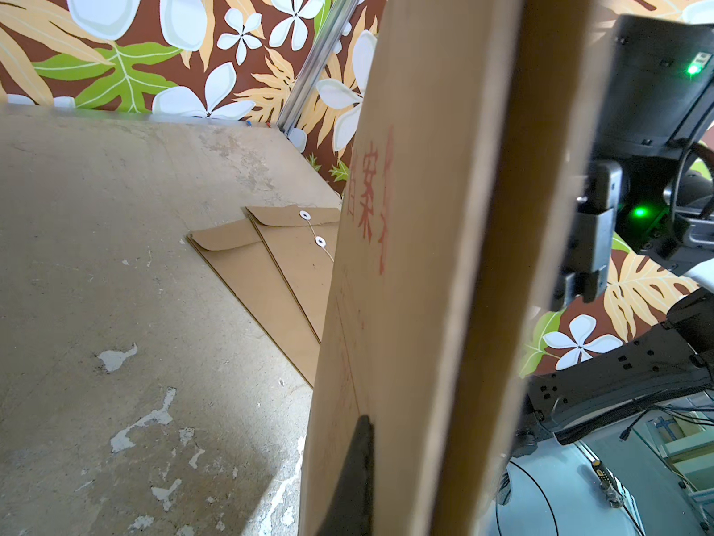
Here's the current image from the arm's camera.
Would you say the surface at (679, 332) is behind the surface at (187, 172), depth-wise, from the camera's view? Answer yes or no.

No.

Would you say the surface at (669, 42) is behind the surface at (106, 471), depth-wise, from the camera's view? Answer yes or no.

No.

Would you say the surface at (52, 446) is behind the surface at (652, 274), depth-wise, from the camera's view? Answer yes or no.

No.

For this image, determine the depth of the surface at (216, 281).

42.2 cm.

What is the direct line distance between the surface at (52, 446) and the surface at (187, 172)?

37.7 cm.

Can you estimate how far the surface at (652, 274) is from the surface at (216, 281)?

77.6 cm.

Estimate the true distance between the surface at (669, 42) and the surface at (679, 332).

36.2 cm.

